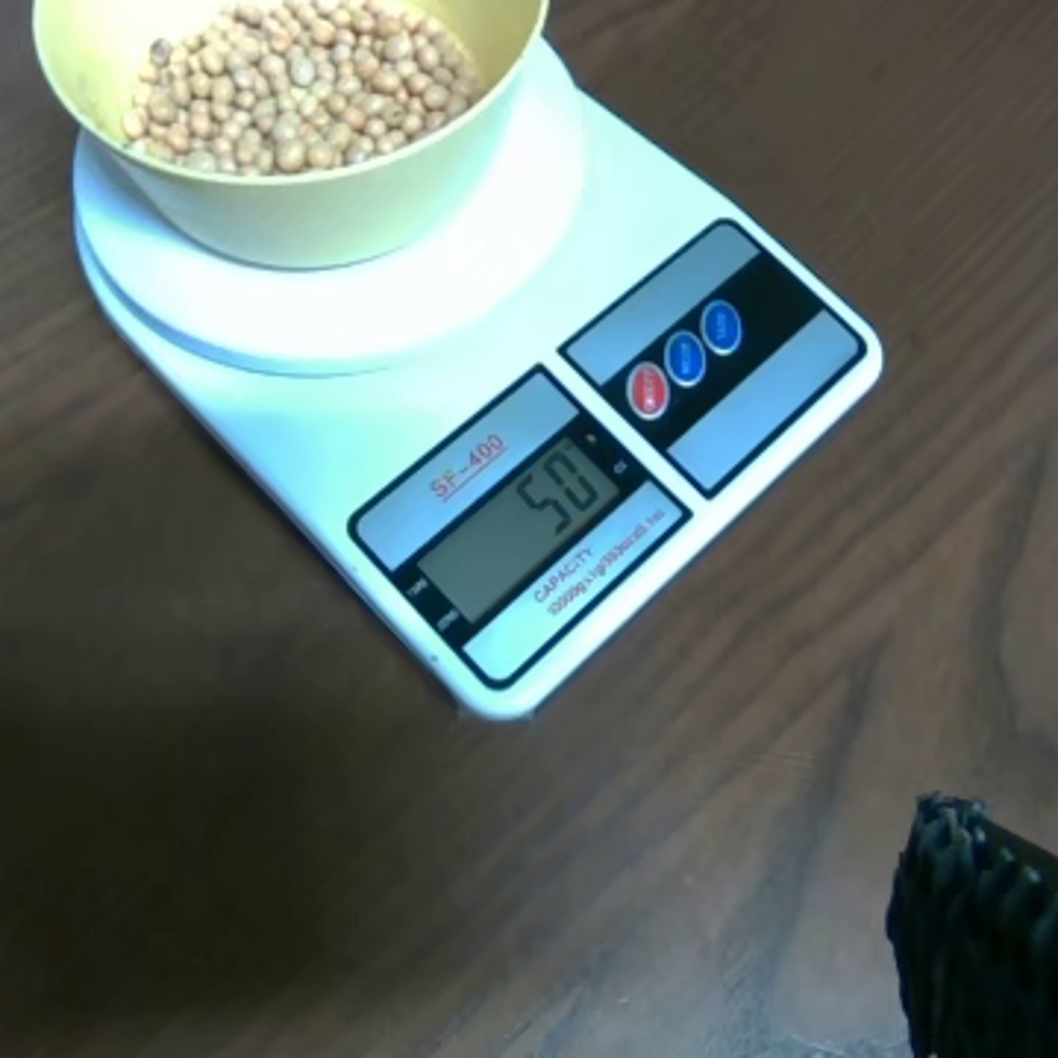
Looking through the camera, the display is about 23.5 cm away.
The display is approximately 2.1 cm in width.
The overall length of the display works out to 5.0 cm.
